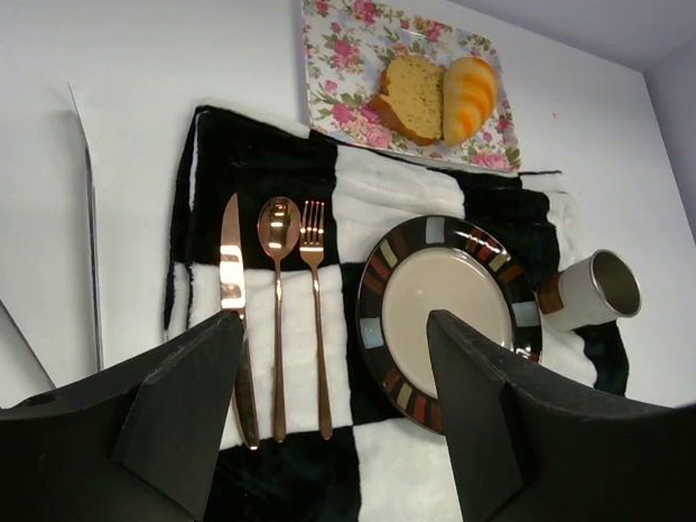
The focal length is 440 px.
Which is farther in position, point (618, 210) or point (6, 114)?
point (618, 210)

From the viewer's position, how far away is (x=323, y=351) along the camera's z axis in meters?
0.384

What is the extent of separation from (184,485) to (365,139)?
0.438 meters

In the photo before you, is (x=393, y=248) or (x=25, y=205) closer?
(x=25, y=205)

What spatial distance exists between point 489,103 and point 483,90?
0.66 inches

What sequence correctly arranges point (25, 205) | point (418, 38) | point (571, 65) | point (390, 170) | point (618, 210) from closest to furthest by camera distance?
point (25, 205) < point (390, 170) < point (418, 38) < point (618, 210) < point (571, 65)

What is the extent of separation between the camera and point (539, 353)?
18.13 inches

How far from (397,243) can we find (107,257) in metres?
0.254

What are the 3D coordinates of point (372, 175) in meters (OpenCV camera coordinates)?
(0.025, -0.087, 0.450)

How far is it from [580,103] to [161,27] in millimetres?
612

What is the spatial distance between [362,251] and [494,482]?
13.88 inches

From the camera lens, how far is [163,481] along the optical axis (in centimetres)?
8.6

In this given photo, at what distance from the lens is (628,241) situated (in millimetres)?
636

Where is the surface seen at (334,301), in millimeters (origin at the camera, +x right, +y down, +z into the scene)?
(-12, 37, 401)

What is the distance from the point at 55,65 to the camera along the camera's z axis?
14.65 inches

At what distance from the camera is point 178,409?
0.308 feet

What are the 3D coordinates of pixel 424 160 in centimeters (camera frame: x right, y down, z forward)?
(8.9, -11.7, 51.5)

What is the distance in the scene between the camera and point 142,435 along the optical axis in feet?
0.256

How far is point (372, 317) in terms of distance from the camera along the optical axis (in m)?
0.401

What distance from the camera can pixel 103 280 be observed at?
0.333 metres

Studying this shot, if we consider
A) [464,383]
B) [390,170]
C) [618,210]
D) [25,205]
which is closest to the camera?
[464,383]

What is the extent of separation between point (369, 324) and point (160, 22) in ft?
1.156

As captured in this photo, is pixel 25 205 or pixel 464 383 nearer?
pixel 464 383
